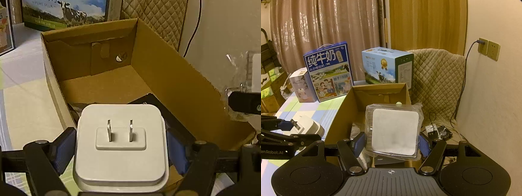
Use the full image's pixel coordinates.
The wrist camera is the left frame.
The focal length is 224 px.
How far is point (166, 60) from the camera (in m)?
0.420
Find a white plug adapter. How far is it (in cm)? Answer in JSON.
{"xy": [120, 143], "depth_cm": 11.8}
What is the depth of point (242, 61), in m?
0.185
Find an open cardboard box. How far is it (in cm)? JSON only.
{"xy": [167, 64], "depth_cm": 42.3}
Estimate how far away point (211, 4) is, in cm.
81.8
